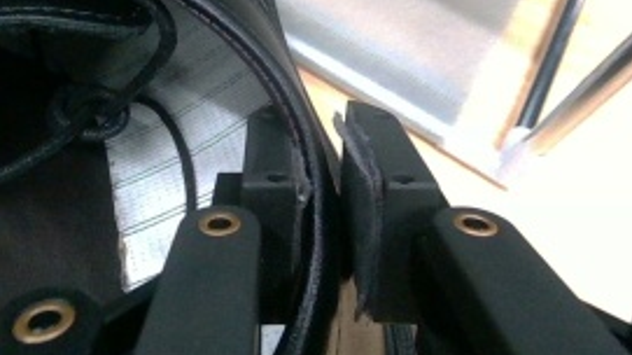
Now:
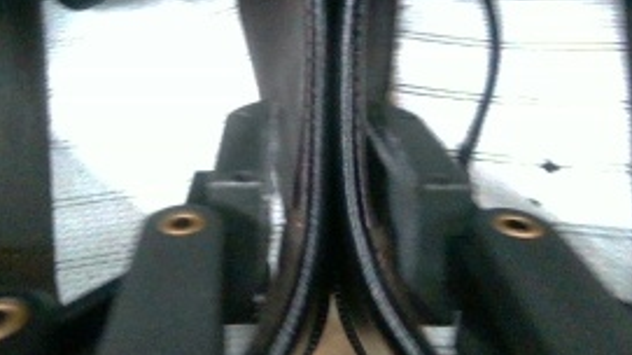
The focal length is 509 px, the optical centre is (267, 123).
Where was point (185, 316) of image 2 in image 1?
on the gripper
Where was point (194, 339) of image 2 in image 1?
on the gripper
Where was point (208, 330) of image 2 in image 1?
on the gripper
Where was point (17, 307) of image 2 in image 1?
on the gripper
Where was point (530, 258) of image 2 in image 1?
on the gripper
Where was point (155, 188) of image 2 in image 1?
out of view
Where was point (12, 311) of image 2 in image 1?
on the gripper
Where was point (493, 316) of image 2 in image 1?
on the gripper
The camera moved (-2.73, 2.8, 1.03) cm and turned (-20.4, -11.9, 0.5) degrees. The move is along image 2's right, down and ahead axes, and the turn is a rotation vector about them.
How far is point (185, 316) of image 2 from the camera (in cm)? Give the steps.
Same point in image 1: it moves with the camera, so can't triangulate
Estimated depth ≈ 5.6 cm
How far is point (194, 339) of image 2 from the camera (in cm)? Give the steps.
Same point in image 1: it moves with the camera, so can't triangulate
Estimated depth ≈ 5.3 cm
